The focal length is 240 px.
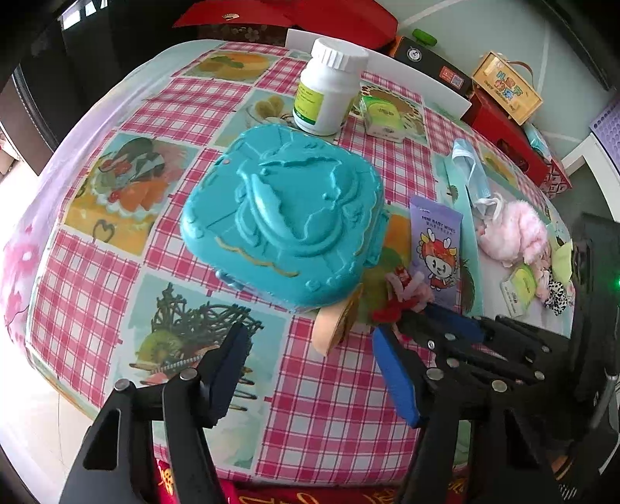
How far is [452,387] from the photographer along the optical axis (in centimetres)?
6.2

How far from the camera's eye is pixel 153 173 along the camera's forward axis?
0.17 metres

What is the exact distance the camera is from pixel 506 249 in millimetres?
195

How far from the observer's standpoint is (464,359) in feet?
0.32

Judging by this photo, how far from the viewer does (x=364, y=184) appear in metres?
0.10

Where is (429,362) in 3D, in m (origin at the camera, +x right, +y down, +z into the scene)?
(0.102, 0.081, 0.171)

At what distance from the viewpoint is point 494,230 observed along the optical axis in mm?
204

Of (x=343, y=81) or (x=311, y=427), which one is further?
(x=343, y=81)

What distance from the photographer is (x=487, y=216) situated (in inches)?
8.80

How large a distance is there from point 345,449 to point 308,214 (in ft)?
0.53

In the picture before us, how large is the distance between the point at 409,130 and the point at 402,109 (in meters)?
0.06

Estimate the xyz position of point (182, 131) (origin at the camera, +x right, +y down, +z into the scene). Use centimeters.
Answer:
(-13.2, -14.1, 19.3)

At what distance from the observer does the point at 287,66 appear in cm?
26.7

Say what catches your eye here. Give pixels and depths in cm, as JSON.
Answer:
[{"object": "pipe-cleaner toy", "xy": [402, 295], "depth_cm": 16.2}, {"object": "checked tablecloth", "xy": [329, 407], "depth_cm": 14.5}, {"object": "teal box", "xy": [286, 225], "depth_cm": 8.6}]

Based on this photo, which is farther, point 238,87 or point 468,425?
point 238,87

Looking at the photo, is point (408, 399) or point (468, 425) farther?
point (468, 425)

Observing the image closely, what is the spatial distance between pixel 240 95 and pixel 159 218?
0.606ft

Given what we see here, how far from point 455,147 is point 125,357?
0.36 meters
